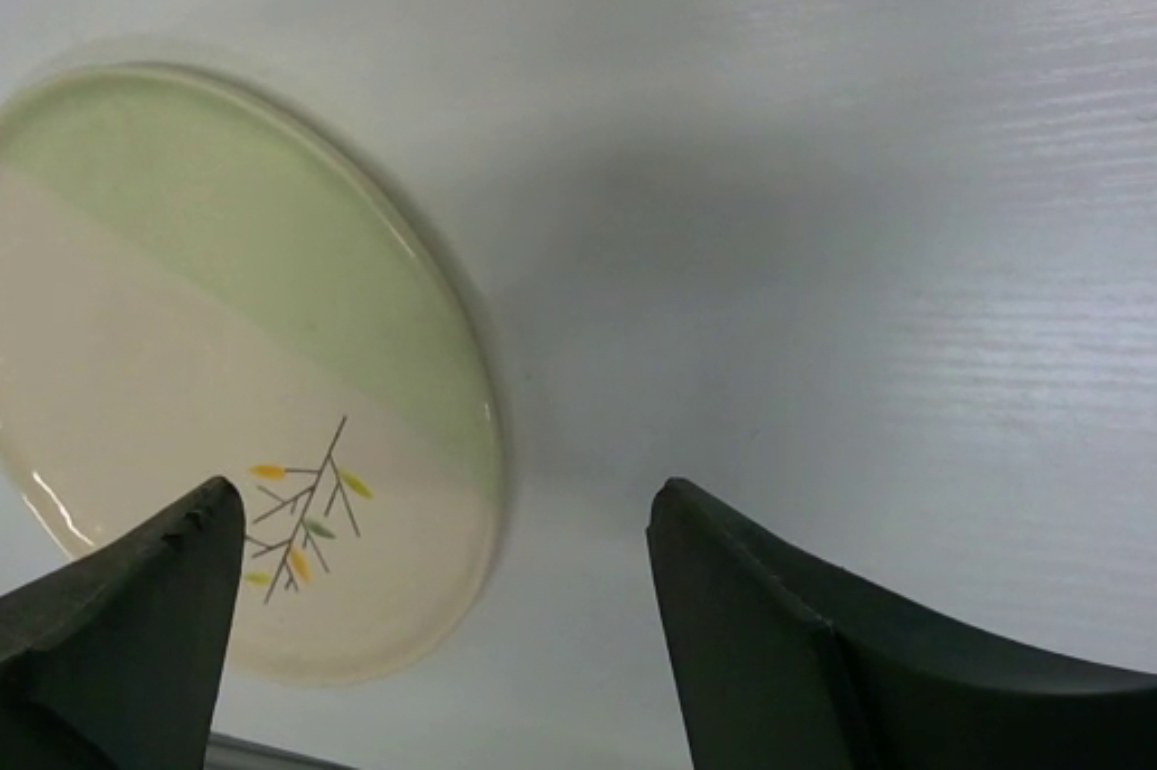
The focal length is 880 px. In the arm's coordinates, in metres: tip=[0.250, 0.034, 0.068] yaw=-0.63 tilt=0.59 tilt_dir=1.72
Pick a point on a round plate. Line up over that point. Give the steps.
Round plate: at (211, 348)
Going straight down, the gripper lands at: (591, 329)
Error right in the picture ≈ -0.119 m
Error up in the picture ≈ -0.026 m
Picture right, in the arm's axes = (cos(yaw), sin(yaw)) = (cos(-0.63), sin(-0.63)) = (0.808, -0.589)
Picture up, in the arm's axes = (-sin(yaw), cos(yaw)) = (0.589, 0.808)
Move = error right * picture right + error up * picture up = -0.119 * (0.808, -0.589) + (-0.026) * (0.589, 0.808) = (-0.111, 0.049) m
New position = tip + move = (0.250, 0.034) + (-0.111, 0.049) = (0.139, 0.083) m
Distance to move = sqrt((-0.111)^2 + 0.049^2) = 0.121 m
Lined up already (within 0.02 m)? 0.121 >= 0.02, so no
